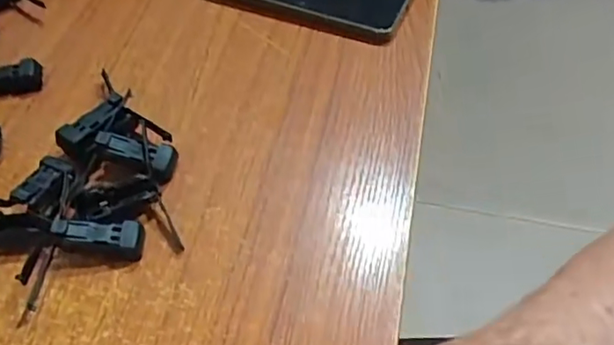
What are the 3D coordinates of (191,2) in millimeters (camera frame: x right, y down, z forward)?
(-95, -140, 474)

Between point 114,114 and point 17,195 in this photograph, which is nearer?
point 17,195

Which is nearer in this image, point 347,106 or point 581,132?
point 347,106

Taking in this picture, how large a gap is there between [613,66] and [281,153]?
1.47 meters

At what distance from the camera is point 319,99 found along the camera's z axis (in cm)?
40.5

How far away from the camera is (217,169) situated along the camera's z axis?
368 millimetres

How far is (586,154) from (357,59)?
62.01 inches

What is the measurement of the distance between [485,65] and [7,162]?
4.180ft

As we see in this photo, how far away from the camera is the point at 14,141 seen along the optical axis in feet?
1.25

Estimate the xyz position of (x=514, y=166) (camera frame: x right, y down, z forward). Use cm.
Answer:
(62.7, -1.7, 174.7)

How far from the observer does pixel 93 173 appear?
366 mm

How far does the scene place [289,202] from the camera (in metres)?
0.35

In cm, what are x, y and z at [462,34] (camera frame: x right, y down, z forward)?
(36.4, -32.3, 135.4)

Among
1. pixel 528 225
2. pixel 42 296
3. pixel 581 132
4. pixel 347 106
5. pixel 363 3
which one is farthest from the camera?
pixel 581 132

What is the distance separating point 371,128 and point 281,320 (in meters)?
0.15

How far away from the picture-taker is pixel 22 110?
39.6cm

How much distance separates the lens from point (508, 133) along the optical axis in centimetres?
166.3

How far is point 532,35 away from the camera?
4.606 ft

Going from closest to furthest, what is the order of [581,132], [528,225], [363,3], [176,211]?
[176,211] → [363,3] → [528,225] → [581,132]

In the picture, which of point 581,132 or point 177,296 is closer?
point 177,296

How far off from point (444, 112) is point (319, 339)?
128.7 cm

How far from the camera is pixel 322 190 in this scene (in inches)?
14.09

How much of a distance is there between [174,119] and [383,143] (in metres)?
0.14
